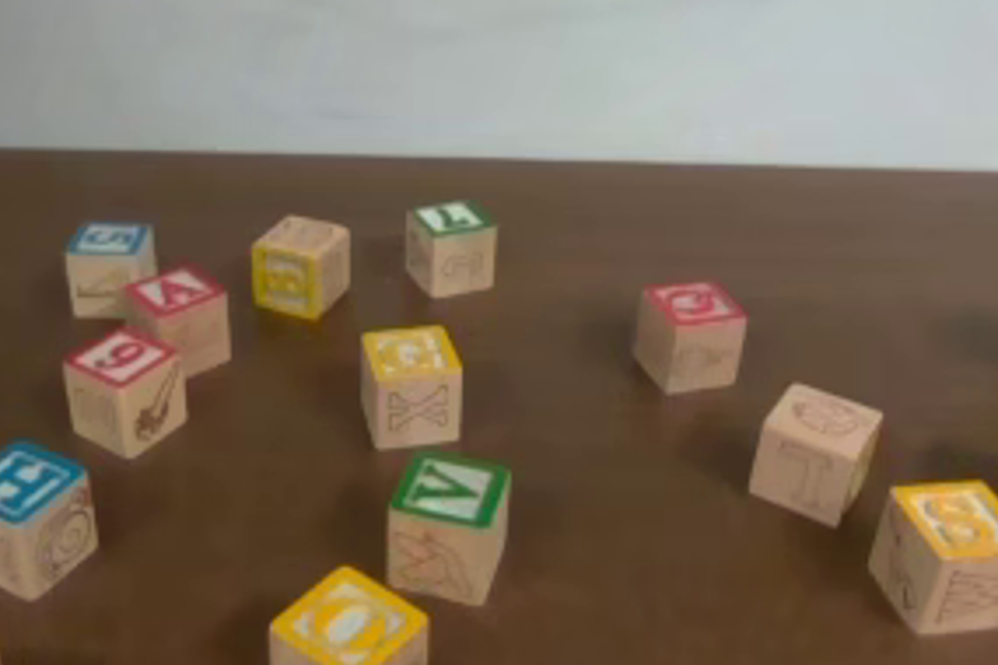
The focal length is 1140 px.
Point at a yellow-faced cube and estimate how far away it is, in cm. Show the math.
Location: (957, 547)
Opposite edges: (954, 484), (954, 631)
Size in pixels = 631 - 484 = 147 px
Actual size ≈ 4.3 cm
Distance from the camera = focal length * actual size / size in pixels = 1140 * 4.3 / 147 = 33.3 cm
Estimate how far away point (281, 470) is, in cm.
39.6
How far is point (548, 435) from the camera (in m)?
0.41
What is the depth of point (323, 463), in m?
0.40
